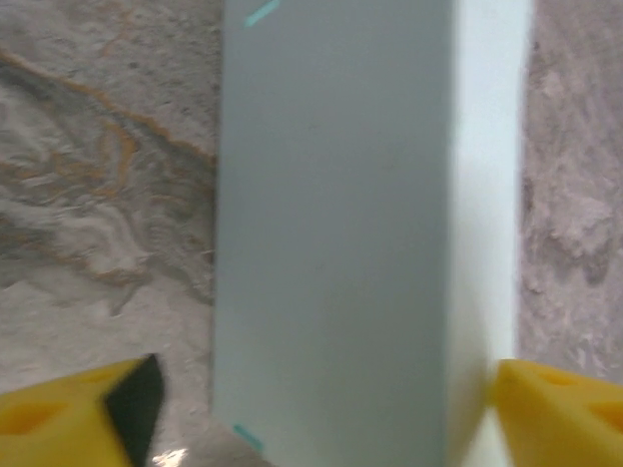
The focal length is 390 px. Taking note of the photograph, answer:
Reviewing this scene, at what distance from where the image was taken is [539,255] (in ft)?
1.159

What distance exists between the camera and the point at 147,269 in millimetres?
140

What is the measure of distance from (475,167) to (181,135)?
108 millimetres

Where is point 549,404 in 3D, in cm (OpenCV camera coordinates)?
(4.3, 3.1, 6.9)

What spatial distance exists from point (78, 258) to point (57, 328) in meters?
0.022

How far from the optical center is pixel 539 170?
352 millimetres

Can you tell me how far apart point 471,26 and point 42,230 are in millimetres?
130

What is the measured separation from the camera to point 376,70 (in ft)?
0.303

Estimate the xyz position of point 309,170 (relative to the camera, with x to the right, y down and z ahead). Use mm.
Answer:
(-1, -18, 110)

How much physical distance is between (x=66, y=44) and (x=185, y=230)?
2.77 inches

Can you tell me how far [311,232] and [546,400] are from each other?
2.58 inches

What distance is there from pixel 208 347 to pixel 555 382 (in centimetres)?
12.0

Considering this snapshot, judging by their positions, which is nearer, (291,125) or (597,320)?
(291,125)

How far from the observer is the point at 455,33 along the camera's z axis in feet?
0.253

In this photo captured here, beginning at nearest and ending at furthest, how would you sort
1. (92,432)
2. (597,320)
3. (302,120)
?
(92,432) < (302,120) < (597,320)

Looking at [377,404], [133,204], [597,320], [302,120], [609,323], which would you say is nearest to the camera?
[377,404]

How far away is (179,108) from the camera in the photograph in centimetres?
14.7

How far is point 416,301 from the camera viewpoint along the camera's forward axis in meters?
0.083

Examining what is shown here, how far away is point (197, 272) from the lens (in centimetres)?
15.2

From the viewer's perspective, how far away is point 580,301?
0.424 metres

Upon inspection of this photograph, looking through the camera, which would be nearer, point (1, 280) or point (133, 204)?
point (1, 280)

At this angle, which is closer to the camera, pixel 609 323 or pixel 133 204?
pixel 133 204

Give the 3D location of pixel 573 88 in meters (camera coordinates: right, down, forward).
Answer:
(0.278, -0.154, 0.406)
